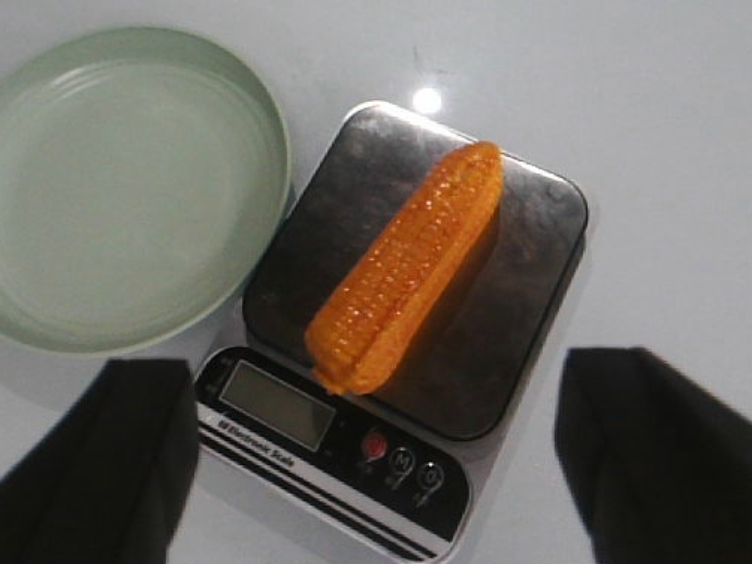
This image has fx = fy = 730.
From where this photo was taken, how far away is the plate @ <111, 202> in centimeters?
43 centimeters
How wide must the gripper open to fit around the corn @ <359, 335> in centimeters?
4 centimeters
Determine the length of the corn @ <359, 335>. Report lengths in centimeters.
14 centimeters
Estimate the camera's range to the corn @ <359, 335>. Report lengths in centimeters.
31 centimeters
